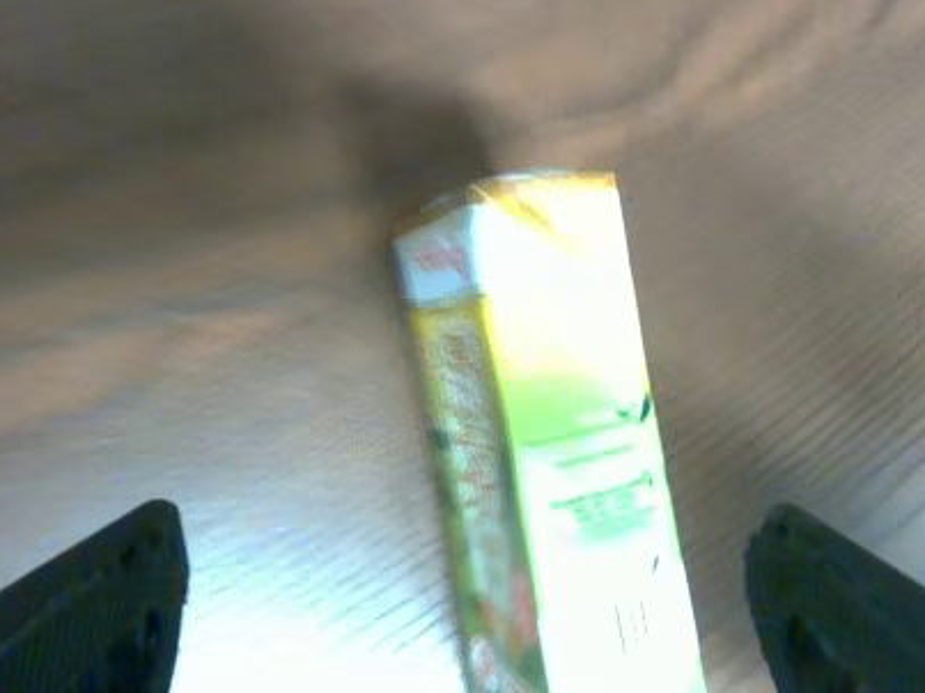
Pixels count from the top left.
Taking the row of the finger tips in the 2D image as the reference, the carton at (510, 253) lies above it.
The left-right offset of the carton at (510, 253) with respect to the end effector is 0.011m right.
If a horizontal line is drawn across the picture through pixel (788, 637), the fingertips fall above it.
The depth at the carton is 0.158m.
